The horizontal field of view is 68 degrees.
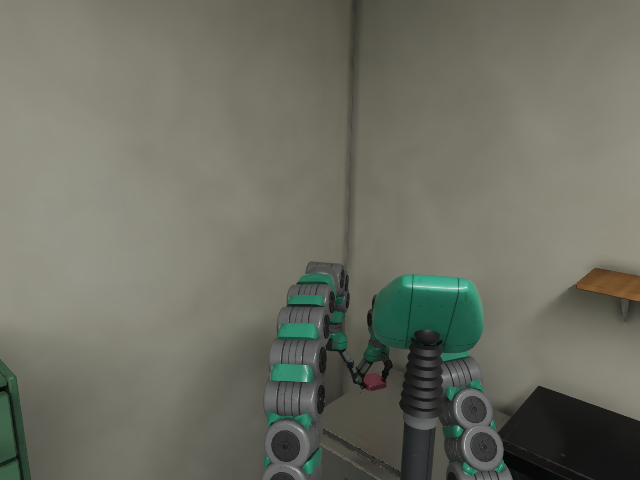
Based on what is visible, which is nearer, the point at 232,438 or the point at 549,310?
the point at 549,310

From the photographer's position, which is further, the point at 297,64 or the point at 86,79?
the point at 297,64

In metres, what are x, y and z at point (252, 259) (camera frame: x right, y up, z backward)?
(-0.243, -0.070, -1.708)

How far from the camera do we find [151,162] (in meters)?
1.357

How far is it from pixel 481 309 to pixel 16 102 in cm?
109.2

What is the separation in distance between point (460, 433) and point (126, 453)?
1024mm

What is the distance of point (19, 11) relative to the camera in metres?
1.062

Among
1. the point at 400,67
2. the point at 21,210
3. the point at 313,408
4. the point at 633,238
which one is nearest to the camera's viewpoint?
the point at 313,408

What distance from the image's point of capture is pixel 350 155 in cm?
202.4

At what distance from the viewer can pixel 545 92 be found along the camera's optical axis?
4.837 feet

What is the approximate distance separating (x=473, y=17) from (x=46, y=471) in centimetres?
187.6

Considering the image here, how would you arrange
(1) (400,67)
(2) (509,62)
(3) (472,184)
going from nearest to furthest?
(2) (509,62), (3) (472,184), (1) (400,67)

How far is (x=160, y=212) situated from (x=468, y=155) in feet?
3.450

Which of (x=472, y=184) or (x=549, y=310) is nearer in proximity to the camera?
(x=549, y=310)

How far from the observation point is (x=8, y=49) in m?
1.059

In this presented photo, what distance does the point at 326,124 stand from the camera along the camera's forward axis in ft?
6.163

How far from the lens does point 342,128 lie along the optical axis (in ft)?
6.413

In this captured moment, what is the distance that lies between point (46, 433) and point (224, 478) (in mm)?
747

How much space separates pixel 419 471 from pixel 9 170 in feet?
3.550

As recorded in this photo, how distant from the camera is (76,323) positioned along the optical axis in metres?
1.276

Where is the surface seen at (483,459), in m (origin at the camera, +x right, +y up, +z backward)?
(0.342, -0.460, -0.995)

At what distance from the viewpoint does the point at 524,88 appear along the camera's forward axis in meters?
1.513

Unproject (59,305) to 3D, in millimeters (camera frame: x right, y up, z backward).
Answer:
(-677, -170, -1235)
